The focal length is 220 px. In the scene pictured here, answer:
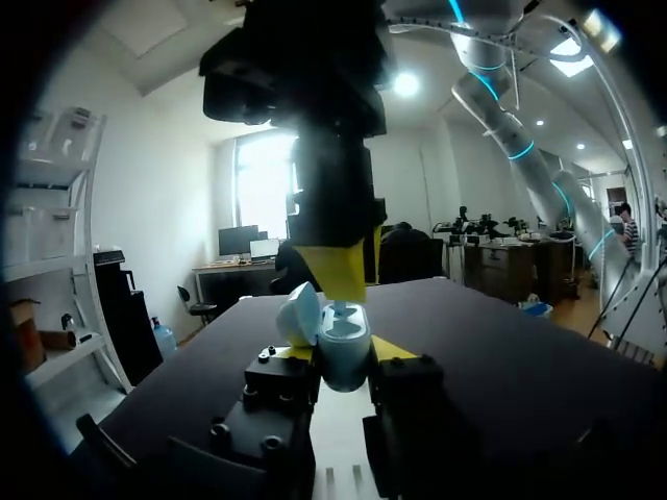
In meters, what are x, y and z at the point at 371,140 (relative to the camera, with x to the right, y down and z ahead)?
(0.385, -1.580, 2.714)

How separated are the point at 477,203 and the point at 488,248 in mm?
1221

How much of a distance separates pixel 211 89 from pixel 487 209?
123.84 inches

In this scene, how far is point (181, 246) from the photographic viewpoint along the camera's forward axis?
1.904 meters

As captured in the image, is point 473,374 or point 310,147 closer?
point 310,147

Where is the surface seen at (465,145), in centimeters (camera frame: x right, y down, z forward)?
(166.7, -150.0, 239.5)

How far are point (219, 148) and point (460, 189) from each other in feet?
11.198

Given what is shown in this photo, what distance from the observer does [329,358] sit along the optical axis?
0.096m

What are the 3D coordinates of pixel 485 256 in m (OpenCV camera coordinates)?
(1.227, 0.017, 1.619)

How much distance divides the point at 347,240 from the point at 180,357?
38.4 centimetres

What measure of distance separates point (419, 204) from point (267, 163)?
7.104ft

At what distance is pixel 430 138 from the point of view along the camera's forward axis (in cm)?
274.9

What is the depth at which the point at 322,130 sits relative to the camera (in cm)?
7.3

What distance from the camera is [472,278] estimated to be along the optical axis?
185.9 cm

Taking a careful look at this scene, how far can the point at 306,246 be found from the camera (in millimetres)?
85

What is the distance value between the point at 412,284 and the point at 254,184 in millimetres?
2735

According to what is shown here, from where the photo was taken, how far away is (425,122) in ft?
8.674

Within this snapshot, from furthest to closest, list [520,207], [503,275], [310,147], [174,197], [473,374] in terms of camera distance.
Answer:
[520,207], [174,197], [503,275], [473,374], [310,147]

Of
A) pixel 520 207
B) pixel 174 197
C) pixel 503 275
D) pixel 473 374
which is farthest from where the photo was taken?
pixel 520 207

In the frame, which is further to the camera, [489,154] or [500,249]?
[489,154]

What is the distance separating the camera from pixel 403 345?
0.991 feet

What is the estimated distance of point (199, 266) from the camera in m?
2.197

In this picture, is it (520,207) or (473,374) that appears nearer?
(473,374)
